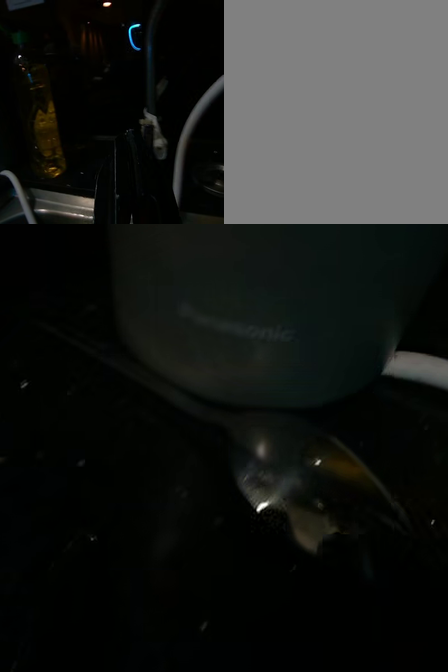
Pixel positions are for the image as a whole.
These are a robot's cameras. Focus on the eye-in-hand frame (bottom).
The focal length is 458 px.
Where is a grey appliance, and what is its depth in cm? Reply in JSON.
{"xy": [269, 302], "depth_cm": 12.3}
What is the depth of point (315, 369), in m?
0.142
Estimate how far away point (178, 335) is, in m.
0.143
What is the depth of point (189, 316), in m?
0.135
